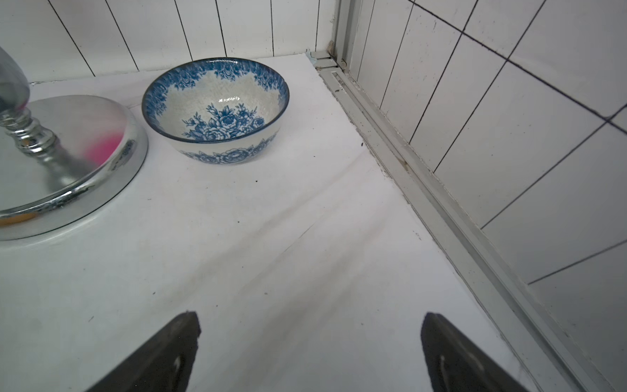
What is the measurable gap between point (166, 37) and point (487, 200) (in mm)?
439

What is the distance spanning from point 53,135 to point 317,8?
0.371 metres

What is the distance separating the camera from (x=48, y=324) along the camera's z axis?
5.70 inches

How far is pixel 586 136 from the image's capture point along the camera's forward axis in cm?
16.8

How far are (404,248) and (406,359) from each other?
0.244ft

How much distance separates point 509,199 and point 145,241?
315mm

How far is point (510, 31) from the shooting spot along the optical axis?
0.622 feet

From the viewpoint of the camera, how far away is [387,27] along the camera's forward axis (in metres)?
0.315

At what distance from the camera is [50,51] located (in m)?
0.285

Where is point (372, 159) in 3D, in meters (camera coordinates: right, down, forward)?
(0.063, -0.037, 0.256)

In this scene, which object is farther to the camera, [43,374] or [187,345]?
[43,374]

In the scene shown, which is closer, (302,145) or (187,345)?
(187,345)

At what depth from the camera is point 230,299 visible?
0.531 feet

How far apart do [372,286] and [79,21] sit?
42.7 centimetres

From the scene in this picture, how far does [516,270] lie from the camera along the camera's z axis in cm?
22.5

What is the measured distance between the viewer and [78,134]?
204mm

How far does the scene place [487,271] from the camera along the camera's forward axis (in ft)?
0.654

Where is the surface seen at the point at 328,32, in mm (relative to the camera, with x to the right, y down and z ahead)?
(26, -265, 409)

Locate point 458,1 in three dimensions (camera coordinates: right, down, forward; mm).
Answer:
(136, -171, 221)

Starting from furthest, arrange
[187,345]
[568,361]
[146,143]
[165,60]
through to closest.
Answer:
[165,60], [146,143], [568,361], [187,345]

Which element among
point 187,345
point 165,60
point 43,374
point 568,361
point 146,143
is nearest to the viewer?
point 187,345

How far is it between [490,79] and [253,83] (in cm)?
23.2

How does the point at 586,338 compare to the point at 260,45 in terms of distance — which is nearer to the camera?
the point at 586,338
